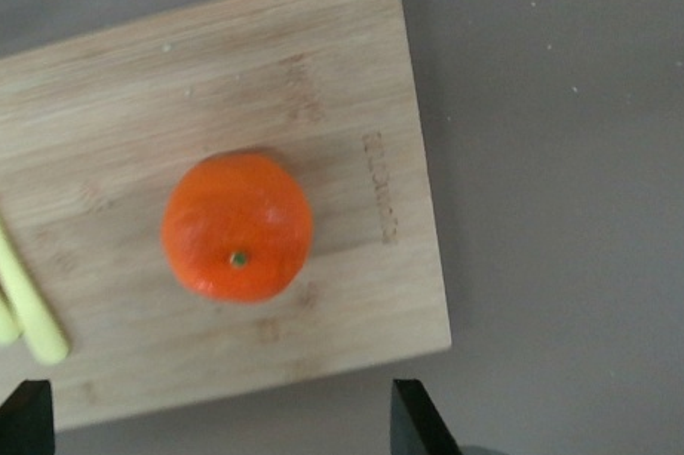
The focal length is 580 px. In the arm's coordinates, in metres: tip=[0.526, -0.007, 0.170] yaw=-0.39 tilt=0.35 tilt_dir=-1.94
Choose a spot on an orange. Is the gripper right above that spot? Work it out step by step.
Orange: at (236, 220)
Going straight down, the gripper lands at: (234, 214)
Gap right in the picture ≈ 0.000 m
Gap up in the picture ≈ -0.003 m
Picture right, in the arm's axes = (cos(yaw), sin(yaw)) = (cos(-0.39), sin(-0.39)) = (0.925, -0.380)
Picture up, in the arm's axes = (-sin(yaw), cos(yaw)) = (0.380, 0.925)
Move = gap right × picture right + gap up × picture up = 0.000 × (0.925, -0.380) + (-0.003) × (0.380, 0.925) = (-0.001, -0.003) m
New position = tip + move = (0.526, -0.007) + (-0.001, -0.003) = (0.525, -0.010) m
Distance to move = √((-0.001)² + (-0.003)²) = 0.003 m
Lined up (within 0.02 m)? 0.003 < 0.02, so yes
